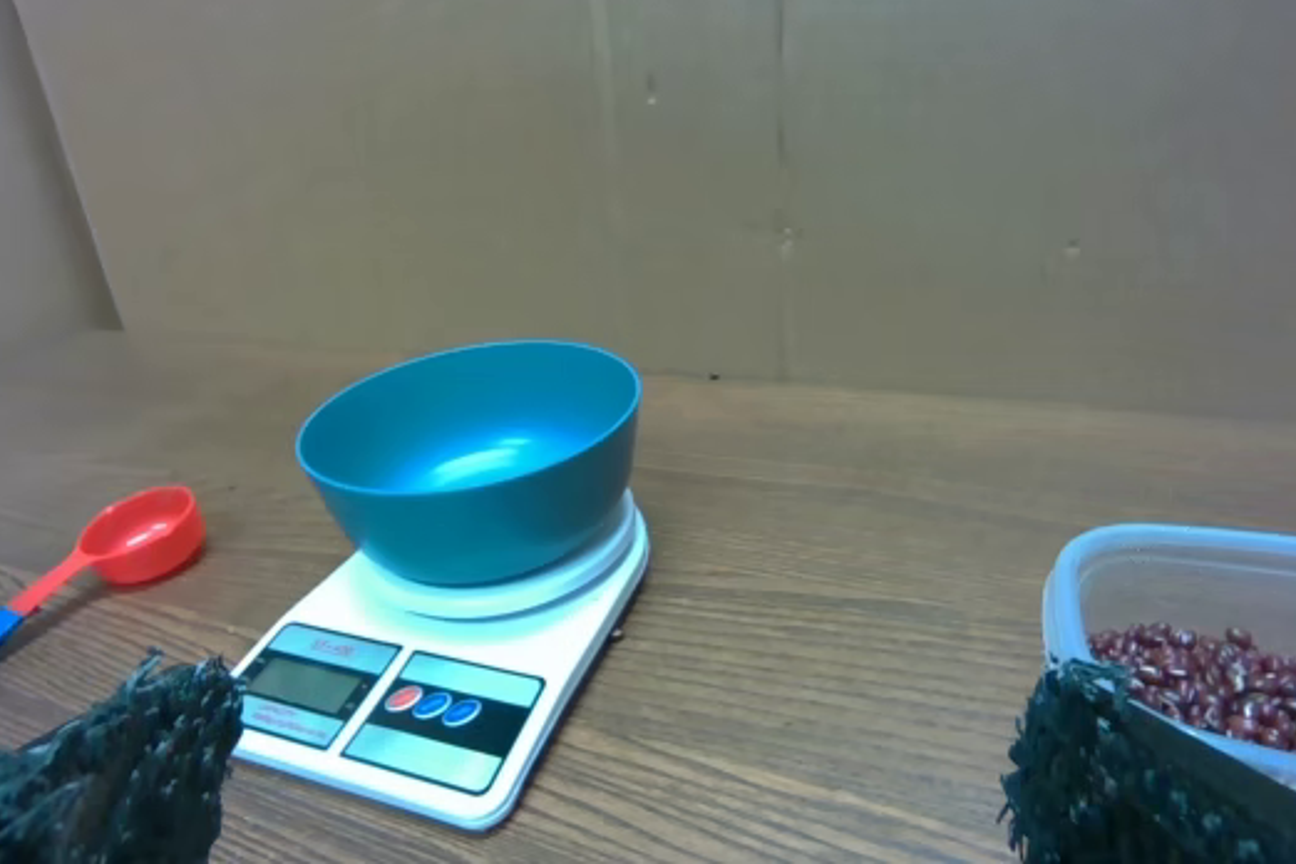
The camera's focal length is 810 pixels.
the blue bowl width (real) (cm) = 14
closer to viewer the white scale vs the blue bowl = white scale
